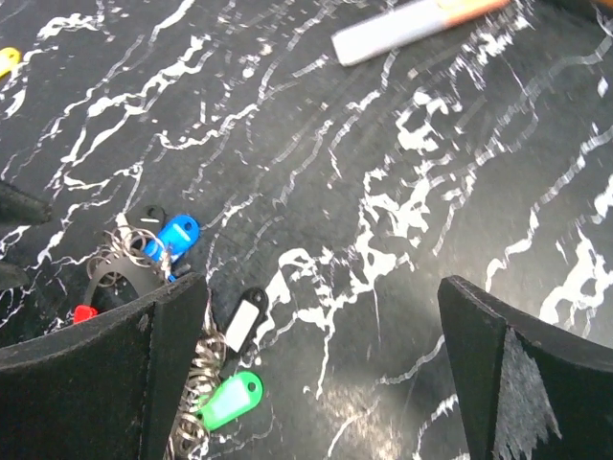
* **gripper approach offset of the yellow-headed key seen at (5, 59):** 0.278 m.
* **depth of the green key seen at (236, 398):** 0.254 m.
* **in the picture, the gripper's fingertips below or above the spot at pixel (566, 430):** Above.
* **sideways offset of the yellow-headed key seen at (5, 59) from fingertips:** Left: 0.291 m.
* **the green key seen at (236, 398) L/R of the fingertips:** Left.
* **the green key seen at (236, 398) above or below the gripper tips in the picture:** Below.
